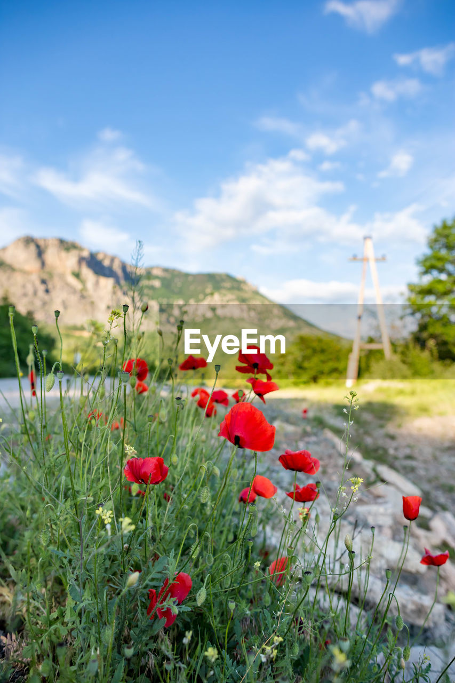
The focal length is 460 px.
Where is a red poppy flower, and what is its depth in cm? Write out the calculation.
Pixel: (247, 428)
Opposite edges: (226, 415), (273, 443)
Size in pixels = sqrt((273 - 226)**2 + (443 - 415)**2) = 55 px
Real size ~ 6.8 cm
Distance = focal length * real size / size in pixels = 460 * 6.8 / 55 = 56.9 cm
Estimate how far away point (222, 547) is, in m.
0.705
